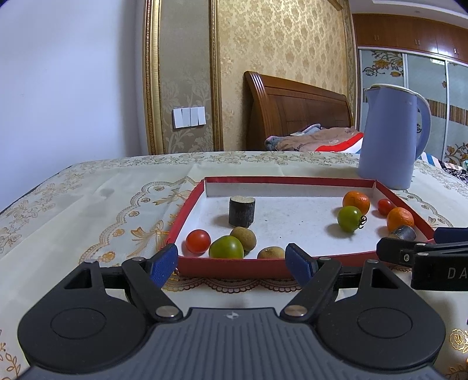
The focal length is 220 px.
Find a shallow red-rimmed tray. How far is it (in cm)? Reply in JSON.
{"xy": [296, 210], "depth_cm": 31.8}
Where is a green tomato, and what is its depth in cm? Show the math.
Location: (228, 247)
Opposite edges: (210, 246), (243, 247)
Apparent span = sqrt((243 - 210)**2 + (247 - 246)**2) = 33 px
Physical span ~ 3.2 cm
Distance = focal length * physical span / apparent span = 220 * 3.2 / 33 = 21.3 cm
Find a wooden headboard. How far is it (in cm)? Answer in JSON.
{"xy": [285, 107], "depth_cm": 135.8}
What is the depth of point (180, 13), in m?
0.741
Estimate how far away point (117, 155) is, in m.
0.859
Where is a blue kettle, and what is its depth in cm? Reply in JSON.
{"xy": [390, 149], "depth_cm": 37.6}
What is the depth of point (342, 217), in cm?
25.4
